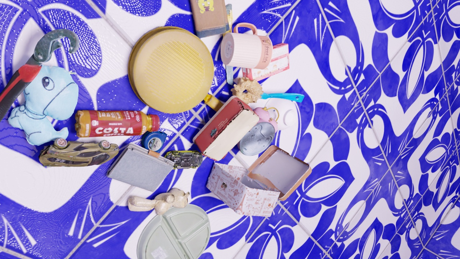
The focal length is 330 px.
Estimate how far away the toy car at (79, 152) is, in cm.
69.4
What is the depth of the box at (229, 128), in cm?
85.7
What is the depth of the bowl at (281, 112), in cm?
100.2
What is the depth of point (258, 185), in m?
0.879
